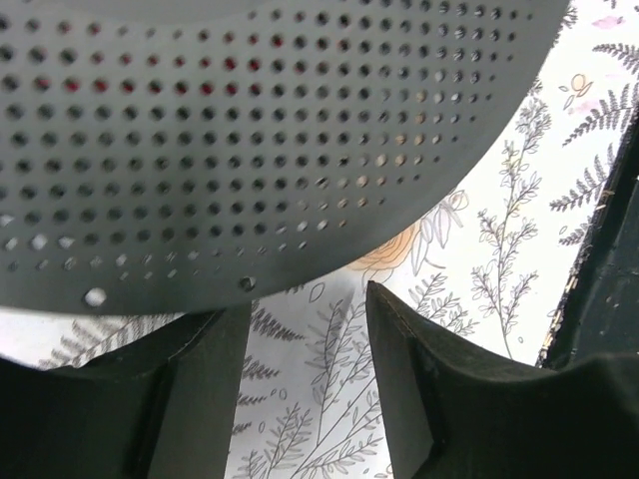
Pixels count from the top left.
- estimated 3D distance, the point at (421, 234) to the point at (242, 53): 4.6 inches
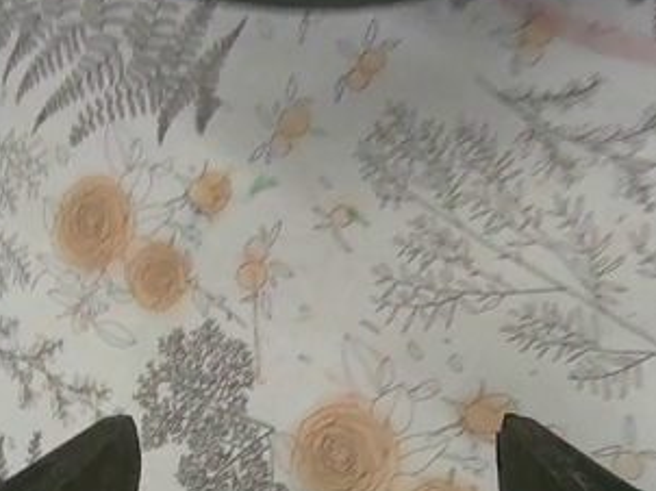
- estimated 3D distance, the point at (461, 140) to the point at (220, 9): 4.6 inches
